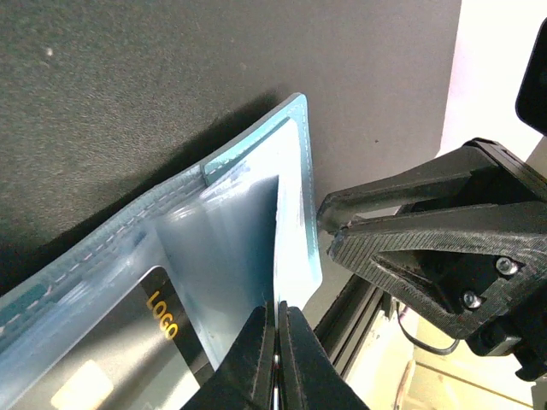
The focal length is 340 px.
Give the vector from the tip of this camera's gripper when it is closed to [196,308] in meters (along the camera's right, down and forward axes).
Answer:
(-0.023, -0.004, 0.002)

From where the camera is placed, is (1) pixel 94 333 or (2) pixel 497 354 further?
(2) pixel 497 354

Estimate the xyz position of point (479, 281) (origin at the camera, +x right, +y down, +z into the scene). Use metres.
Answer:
(0.081, 0.029, 0.132)

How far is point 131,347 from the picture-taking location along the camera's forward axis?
85 mm

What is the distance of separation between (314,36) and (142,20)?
85mm

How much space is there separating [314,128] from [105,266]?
108mm

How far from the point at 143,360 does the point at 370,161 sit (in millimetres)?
196

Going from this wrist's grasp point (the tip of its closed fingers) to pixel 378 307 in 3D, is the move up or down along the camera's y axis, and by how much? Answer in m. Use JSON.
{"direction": "down", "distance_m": 0.072}

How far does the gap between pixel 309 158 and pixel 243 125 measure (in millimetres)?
31

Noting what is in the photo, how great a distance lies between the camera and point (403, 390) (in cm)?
75.4

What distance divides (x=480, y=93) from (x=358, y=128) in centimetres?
50.9

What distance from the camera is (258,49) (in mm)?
108

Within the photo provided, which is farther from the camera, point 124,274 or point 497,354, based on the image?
point 497,354

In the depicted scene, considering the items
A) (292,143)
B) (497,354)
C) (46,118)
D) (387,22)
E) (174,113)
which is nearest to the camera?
(46,118)

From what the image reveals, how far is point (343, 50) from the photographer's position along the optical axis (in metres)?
0.17

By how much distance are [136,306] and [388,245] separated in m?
0.09

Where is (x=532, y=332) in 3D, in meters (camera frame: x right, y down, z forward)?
(0.102, 0.049, 0.131)

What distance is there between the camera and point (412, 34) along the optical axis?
27.8 cm

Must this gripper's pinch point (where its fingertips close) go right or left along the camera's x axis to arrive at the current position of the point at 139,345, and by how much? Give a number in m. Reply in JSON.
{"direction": "left", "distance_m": 0.036}

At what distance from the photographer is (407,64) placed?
0.28 m

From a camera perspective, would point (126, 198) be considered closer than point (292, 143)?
Yes

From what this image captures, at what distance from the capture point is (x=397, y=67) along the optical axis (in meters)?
0.26

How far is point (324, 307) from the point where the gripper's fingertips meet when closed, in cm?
12.0

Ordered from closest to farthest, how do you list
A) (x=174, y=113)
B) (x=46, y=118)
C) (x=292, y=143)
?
(x=46, y=118)
(x=174, y=113)
(x=292, y=143)

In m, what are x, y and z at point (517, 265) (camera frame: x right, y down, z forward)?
(0.089, 0.021, 0.121)

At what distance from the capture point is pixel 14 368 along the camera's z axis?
0.202 feet

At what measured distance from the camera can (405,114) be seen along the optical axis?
0.31 m
